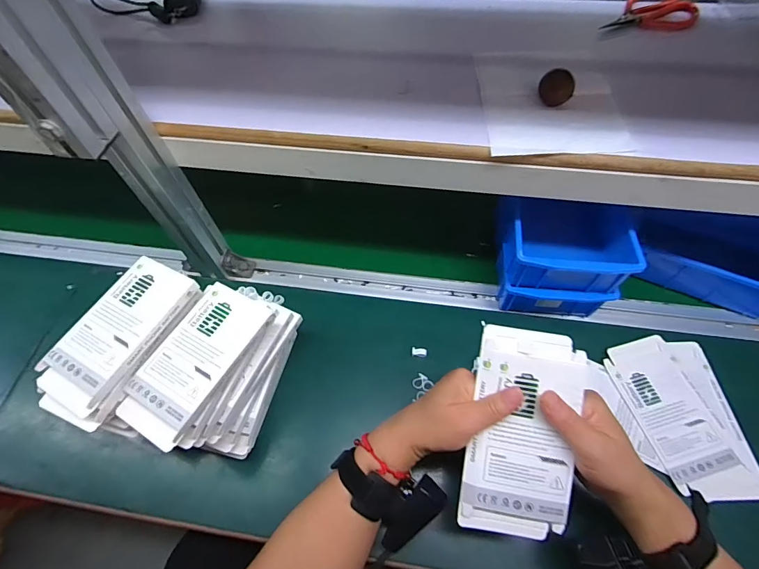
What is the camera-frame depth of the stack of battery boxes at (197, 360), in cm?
43.0
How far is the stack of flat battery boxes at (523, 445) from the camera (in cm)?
33.0
